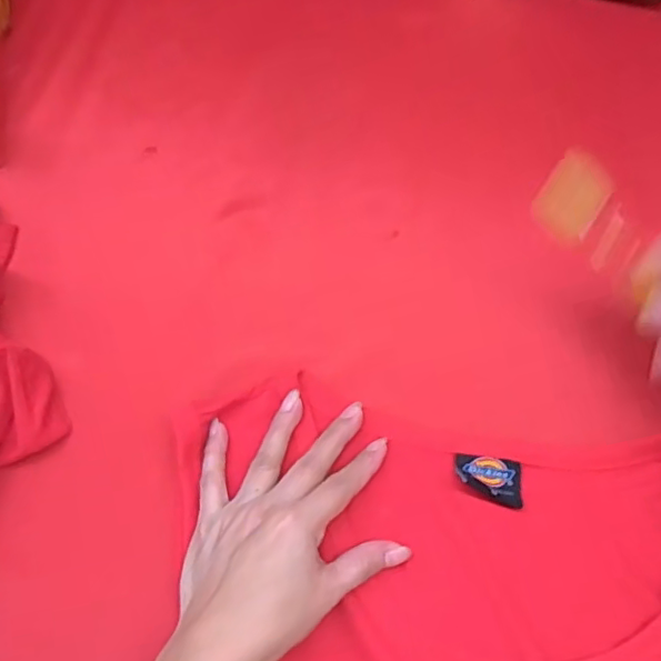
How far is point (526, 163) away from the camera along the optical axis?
0.488m

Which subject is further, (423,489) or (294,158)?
(294,158)

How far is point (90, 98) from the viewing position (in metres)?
0.496

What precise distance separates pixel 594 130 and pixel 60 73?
39.3 cm

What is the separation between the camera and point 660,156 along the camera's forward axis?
1.568 ft

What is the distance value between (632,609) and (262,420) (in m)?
0.238

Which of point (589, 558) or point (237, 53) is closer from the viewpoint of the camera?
point (589, 558)

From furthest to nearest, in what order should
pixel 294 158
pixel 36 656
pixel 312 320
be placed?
pixel 294 158 > pixel 312 320 > pixel 36 656

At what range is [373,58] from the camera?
512 mm

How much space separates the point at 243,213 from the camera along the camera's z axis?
464 mm

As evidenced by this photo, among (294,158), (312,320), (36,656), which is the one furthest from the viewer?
(294,158)

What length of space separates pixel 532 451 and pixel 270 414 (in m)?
0.159

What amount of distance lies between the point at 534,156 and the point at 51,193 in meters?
0.343

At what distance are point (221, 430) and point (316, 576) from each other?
0.108 metres

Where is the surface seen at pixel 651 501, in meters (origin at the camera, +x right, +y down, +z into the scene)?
(0.182, 0.100, 0.364)

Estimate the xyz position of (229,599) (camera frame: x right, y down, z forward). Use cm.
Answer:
(-5.2, 13.7, 30.6)

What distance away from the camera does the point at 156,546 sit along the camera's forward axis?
35.7 centimetres

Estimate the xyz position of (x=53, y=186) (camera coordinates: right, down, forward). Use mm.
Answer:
(-195, -97, 460)

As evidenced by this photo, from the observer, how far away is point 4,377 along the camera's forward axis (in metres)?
0.374

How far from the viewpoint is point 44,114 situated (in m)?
0.482

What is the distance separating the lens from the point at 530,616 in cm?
35.0

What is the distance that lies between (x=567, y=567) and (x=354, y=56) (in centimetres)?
38.8
